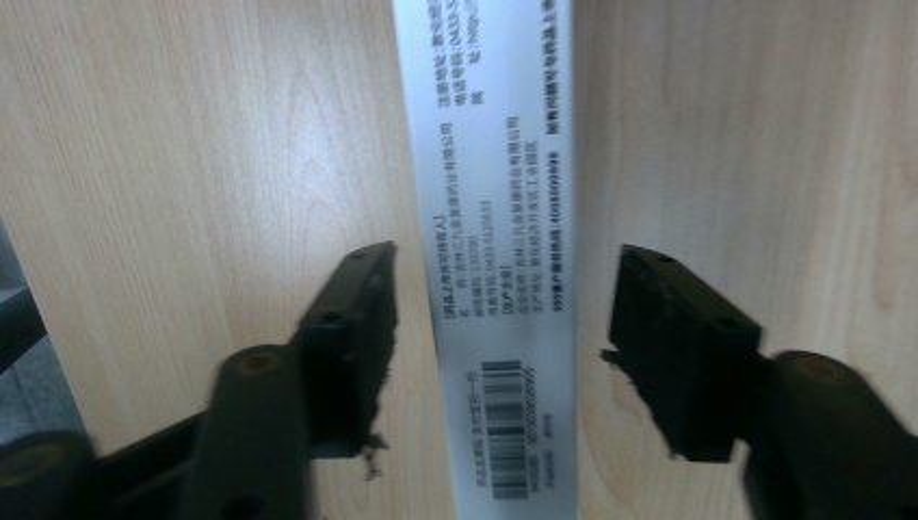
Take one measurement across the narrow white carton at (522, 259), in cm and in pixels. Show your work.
True span: about 2.8 cm
Edges: (426, 261), (575, 258)
Apparent span = sqrt((575 - 426)^2 + (261 - 258)^2) = 149 px
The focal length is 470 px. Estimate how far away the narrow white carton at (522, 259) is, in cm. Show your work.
Depth = focal length * true span / apparent span = 470 * 2.8 / 149 = 8.8 cm
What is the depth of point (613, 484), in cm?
22.7
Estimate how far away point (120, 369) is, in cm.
20.8
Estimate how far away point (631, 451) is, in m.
0.220
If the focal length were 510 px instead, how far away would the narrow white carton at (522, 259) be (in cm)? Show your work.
Depth = focal length * true span / apparent span = 510 * 2.8 / 149 = 9.6 cm
